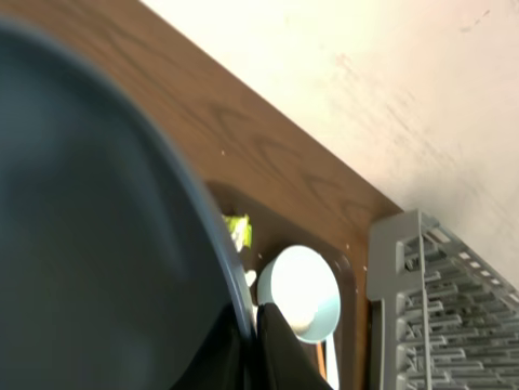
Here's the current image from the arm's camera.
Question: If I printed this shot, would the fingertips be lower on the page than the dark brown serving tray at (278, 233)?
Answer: yes

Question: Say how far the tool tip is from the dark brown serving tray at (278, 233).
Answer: 42.1 cm

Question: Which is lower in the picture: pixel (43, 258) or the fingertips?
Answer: the fingertips

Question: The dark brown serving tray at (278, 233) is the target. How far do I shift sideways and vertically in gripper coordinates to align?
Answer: 3.9 cm right, 20.4 cm down

